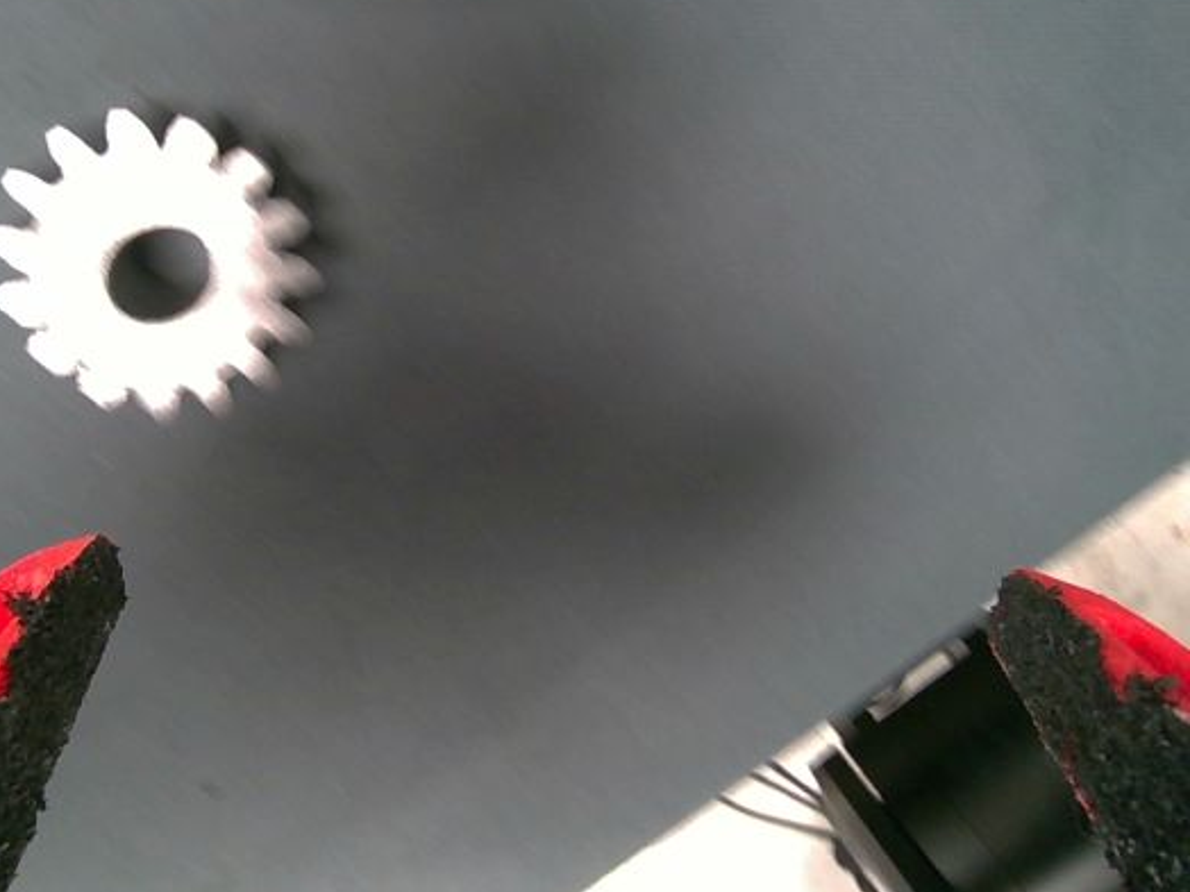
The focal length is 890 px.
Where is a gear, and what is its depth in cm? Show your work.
Location: (116, 196)
Opposite edges: (12, 168), (270, 344)
Apparent size = sqrt((270 - 12)^2 + (344 - 168)^2) = 312 px
Real size ≈ 4.6 cm
Distance from the camera = focal length * real size / apparent size = 890 * 4.6 / 312 = 13.1 cm
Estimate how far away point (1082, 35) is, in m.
0.157
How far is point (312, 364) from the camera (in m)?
0.150
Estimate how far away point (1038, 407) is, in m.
0.183
